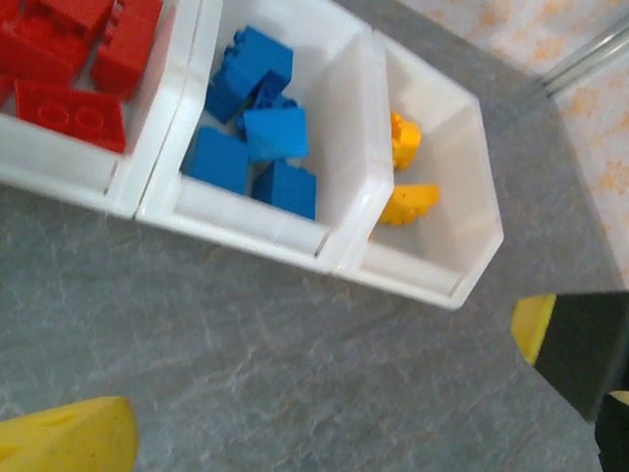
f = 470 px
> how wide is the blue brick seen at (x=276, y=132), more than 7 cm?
no
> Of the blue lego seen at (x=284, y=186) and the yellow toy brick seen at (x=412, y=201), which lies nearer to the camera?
blue lego
